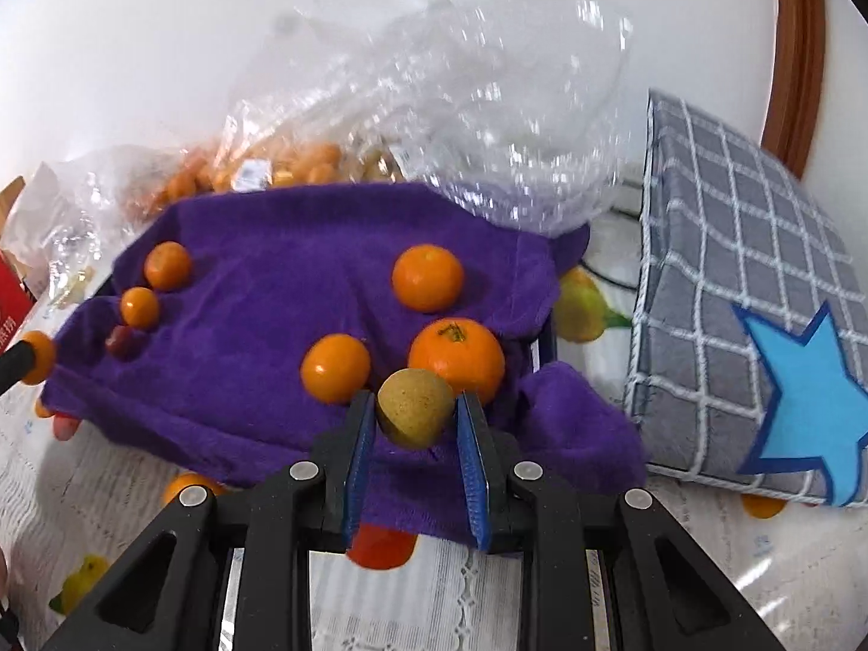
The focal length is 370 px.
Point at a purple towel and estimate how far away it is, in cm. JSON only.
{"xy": [290, 269], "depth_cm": 25.4}
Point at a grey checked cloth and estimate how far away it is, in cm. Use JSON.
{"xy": [718, 220], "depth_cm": 19.0}
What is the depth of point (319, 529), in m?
0.062
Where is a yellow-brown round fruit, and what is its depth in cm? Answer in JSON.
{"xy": [416, 401], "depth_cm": 11.0}
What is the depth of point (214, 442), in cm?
12.7
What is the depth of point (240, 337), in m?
0.211
